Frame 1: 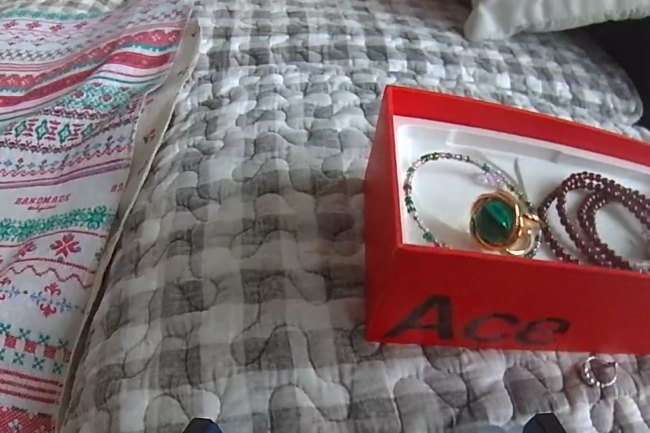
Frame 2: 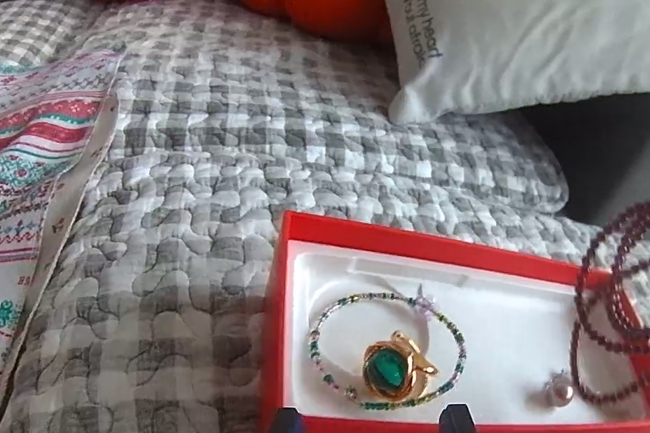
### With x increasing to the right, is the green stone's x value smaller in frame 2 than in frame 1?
Yes

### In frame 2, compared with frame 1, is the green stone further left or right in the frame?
Left

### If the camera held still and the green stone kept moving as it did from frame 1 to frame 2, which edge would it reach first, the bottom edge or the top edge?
The bottom edge

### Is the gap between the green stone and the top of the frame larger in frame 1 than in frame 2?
No

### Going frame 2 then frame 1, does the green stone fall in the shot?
No

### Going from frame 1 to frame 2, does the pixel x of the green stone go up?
No

